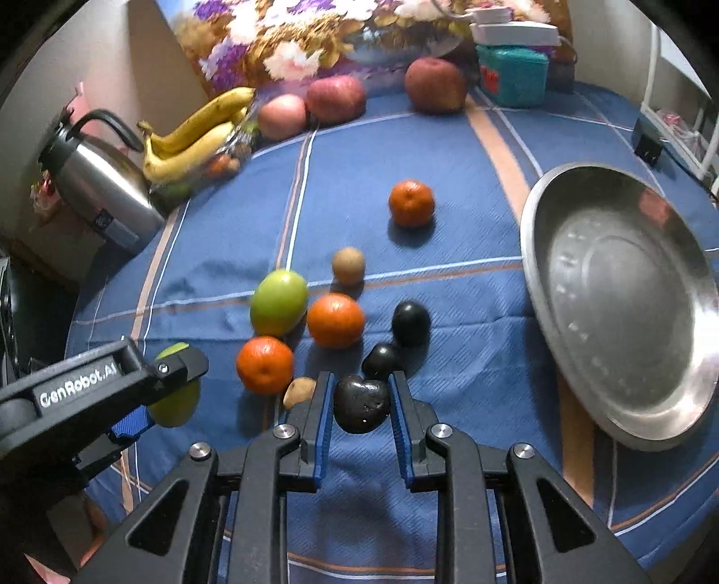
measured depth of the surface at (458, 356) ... 16 cm
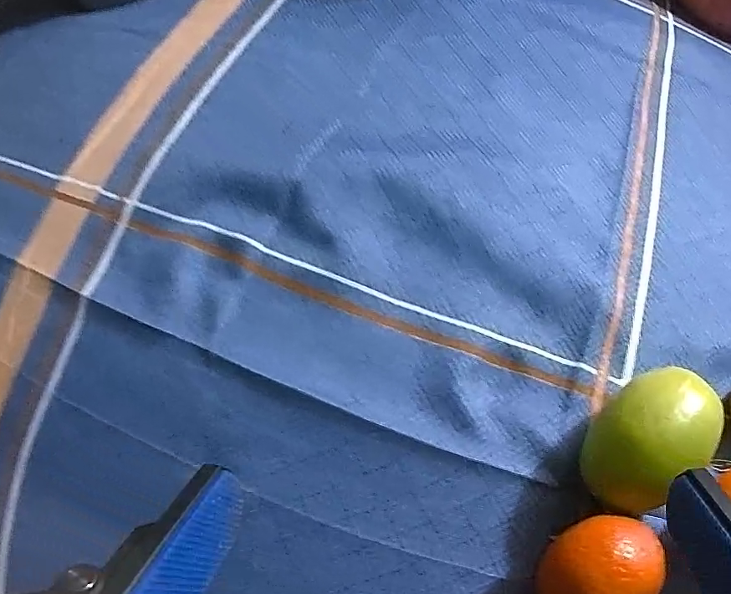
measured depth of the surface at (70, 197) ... 19 cm
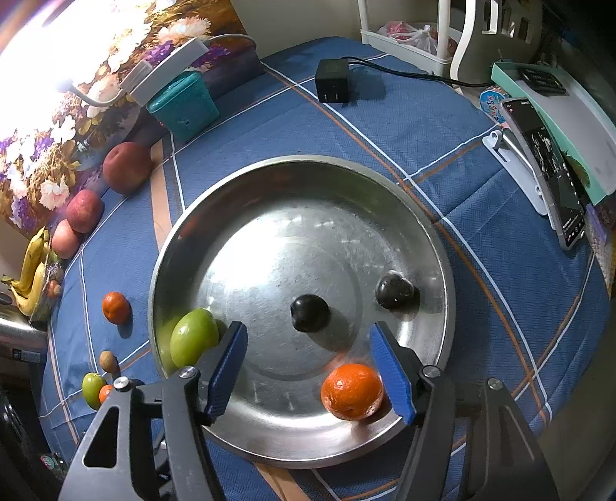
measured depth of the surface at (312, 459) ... 11 cm
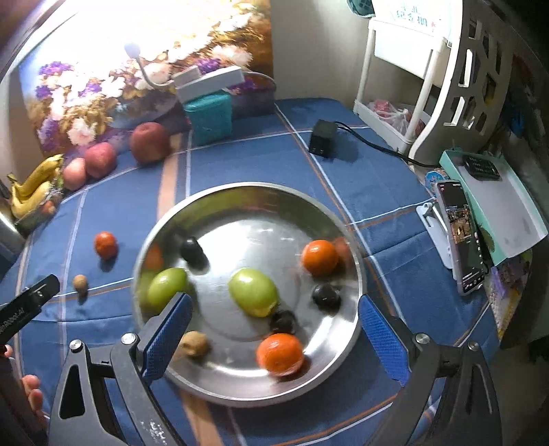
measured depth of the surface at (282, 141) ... 35 cm
